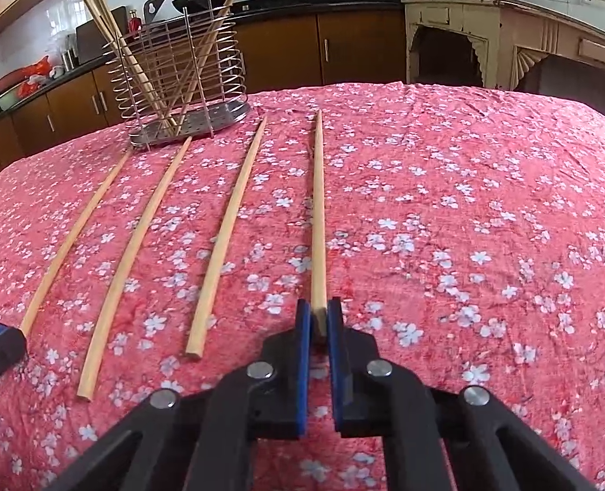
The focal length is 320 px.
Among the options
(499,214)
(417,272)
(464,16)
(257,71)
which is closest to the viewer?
(417,272)

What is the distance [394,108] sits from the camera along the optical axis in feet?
1.027

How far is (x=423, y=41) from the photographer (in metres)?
1.052

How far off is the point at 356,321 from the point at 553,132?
34.2cm

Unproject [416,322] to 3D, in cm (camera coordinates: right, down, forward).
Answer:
(4.7, 3.3, 12.3)

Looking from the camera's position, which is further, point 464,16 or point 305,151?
point 464,16

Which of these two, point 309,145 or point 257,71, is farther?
point 257,71

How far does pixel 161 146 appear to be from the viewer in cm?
30.1

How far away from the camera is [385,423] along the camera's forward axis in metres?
0.066

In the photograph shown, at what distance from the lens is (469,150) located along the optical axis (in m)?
0.228

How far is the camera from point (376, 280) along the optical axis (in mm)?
142

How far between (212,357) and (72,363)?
7.9 cm

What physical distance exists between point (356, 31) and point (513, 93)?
1018mm

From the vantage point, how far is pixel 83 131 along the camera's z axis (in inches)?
52.15

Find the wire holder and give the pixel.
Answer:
[182, 78]

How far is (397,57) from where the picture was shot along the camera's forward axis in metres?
1.211

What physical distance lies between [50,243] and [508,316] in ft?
1.013

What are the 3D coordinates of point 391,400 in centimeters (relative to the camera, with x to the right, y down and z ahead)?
(2.1, 3.7, 6.6)
